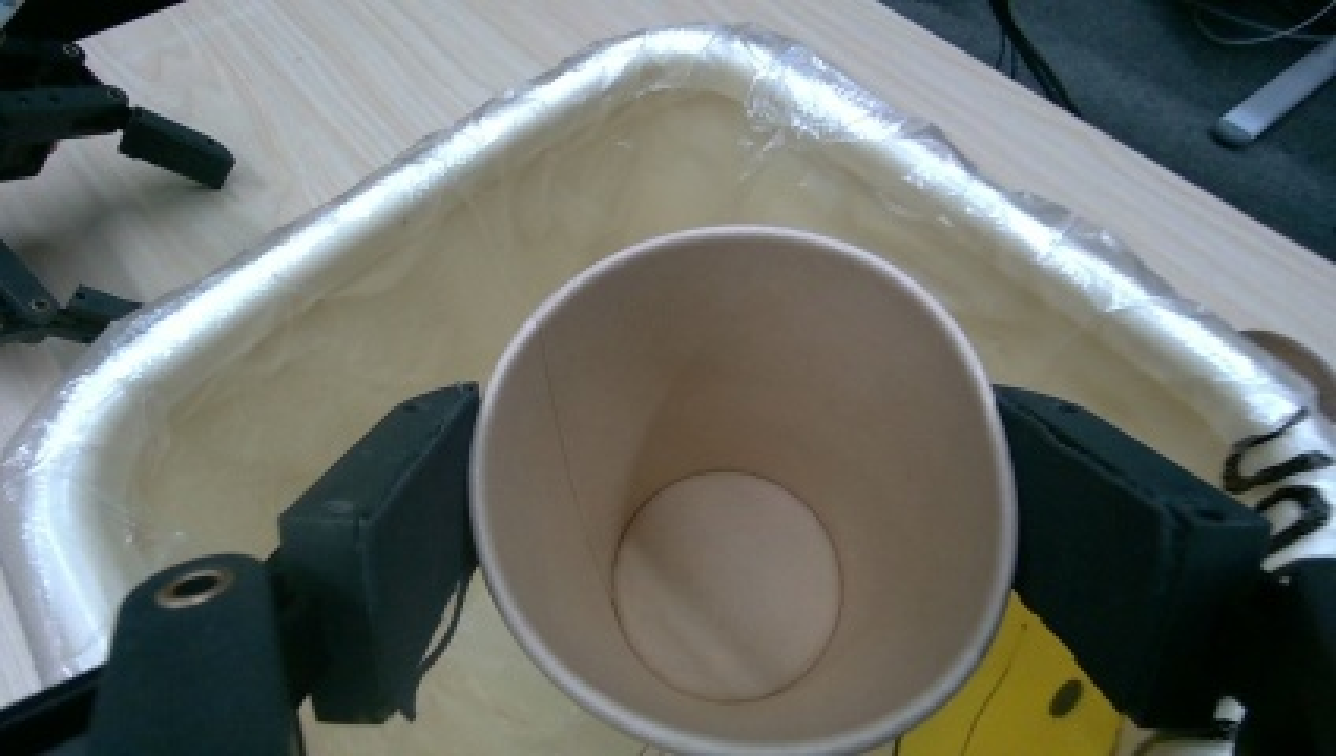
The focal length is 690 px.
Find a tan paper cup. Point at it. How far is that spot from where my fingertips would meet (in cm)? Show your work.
Where the fingertips would meet: at (721, 417), depth ≈ 11.2 cm
Tan paper cup: at (745, 508), depth ≈ 15.9 cm
Ahead = object depth − fingertip depth = 15.9 − 11.2 = 4.7 cm
Right of the fingertips ≈ 0.9 cm
Down from the fingertips ≈ 2.4 cm
Distance = √(ahead² + right² + down²) = √(4.7² + 0.9² + 2.4²) = 5.4 cm
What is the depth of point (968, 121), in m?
0.37
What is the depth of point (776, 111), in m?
0.15
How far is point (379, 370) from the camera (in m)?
0.15
